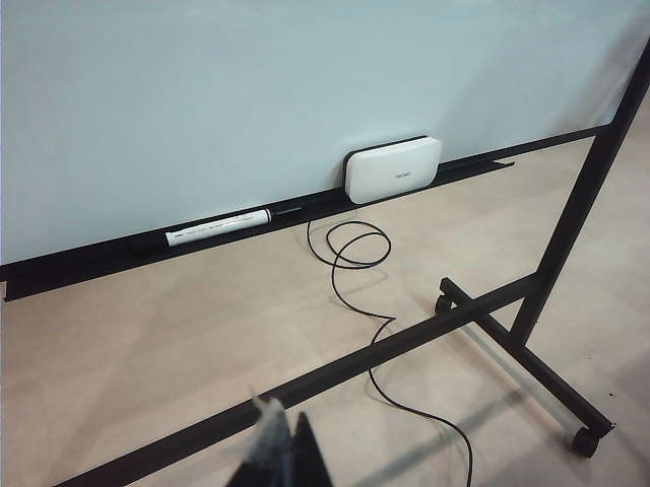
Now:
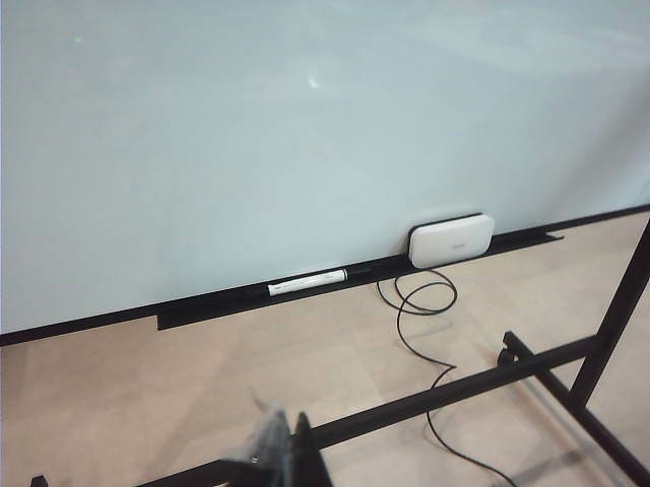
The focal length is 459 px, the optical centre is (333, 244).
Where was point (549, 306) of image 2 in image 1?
[482, 251]
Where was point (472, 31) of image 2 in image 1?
out of view
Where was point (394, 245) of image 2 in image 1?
[327, 176]
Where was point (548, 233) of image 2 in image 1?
[496, 161]
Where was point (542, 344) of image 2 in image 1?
[478, 289]
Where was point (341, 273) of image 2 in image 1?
[264, 214]
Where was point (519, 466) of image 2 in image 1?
[464, 412]
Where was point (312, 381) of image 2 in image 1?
[243, 349]
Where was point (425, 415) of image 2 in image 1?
[367, 371]
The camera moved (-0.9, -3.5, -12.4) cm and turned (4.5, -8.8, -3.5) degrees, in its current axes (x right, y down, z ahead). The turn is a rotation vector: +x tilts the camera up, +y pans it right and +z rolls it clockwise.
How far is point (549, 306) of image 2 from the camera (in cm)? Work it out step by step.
Match in image 1: (482, 251)
Lens distortion: small
Corrected for the turn = (482, 251) rotated by (-4.5, 8.8, 3.5) degrees = (564, 301)
Shift in x = 564 - 549 = 15 px
Pixels from centre = 564 - 333 = 231 px
Depth = (focal length * move right - pixels from centre * move ahead) / shift = (459 * (-0.9) - 231 * (-12.4)) / 15 = (-413.1 - (-2864.4)) / 15 = 2451.3 / 15 = 163.4 cm
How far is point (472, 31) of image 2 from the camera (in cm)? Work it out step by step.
Match in image 1: out of view, so can't triangulate
Estimated depth ~ 51.4 cm
